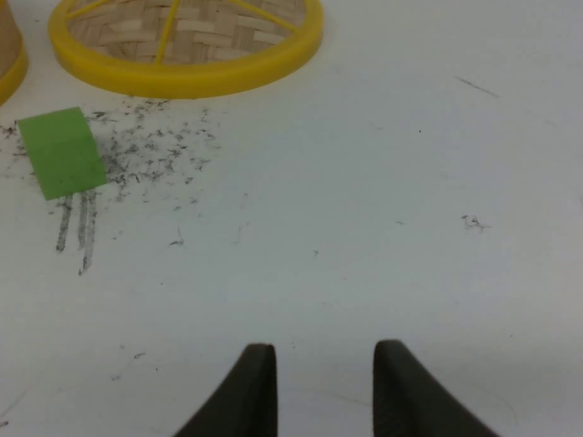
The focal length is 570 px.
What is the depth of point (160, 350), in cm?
25.2
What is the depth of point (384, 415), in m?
0.105
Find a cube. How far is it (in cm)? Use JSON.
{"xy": [61, 152], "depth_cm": 31.2}
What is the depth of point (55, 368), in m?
0.245
